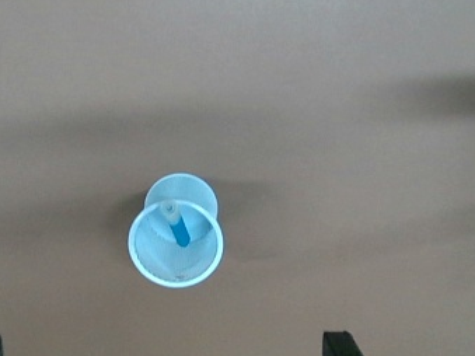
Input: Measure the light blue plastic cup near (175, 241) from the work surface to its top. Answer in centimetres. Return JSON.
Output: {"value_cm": 9.8}
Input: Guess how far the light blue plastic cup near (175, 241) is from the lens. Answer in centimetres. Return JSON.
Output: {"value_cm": 60.6}
